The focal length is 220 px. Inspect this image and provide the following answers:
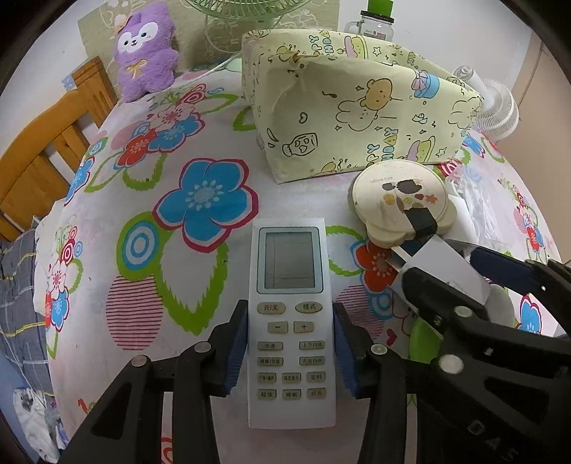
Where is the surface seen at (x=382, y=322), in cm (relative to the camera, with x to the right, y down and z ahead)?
(5.9, 4.5, 12.3)

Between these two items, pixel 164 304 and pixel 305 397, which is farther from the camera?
pixel 164 304

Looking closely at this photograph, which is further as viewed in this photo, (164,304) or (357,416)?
(164,304)

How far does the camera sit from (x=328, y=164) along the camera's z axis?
0.505 feet

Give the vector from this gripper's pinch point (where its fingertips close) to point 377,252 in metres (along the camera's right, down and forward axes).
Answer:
(0.062, -0.033, 0.013)

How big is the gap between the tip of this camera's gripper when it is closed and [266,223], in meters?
0.052

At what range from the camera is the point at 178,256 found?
0.142m

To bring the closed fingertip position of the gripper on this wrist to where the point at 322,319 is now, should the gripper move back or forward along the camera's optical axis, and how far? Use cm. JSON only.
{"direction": "back", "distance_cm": 2.5}

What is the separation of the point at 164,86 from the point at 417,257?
1.567ft

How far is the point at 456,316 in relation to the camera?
60 mm

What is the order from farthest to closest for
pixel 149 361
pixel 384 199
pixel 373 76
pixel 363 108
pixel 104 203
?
pixel 104 203, pixel 384 199, pixel 363 108, pixel 373 76, pixel 149 361

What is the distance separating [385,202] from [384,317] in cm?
7.7

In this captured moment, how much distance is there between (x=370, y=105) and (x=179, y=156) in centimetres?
17.9

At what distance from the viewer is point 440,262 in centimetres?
10.7

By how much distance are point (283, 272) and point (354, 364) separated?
6.1cm

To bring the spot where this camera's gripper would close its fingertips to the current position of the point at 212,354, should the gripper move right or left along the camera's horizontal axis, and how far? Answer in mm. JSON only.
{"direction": "left", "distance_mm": 28}

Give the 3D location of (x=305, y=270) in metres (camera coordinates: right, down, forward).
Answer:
(0.009, 0.011, 0.116)

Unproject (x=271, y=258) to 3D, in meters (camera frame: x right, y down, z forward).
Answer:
(-0.009, 0.005, 0.120)

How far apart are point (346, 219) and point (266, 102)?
97mm

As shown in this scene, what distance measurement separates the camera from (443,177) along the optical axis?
0.592 feet

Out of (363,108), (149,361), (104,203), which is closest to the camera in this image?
(149,361)

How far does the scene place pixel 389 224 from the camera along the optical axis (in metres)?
0.132

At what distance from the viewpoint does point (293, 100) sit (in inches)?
3.84

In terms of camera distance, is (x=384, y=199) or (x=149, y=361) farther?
(x=384, y=199)

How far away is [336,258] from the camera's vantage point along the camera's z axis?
0.141 meters

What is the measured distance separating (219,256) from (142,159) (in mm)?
163

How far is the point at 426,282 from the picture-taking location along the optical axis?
0.087 metres
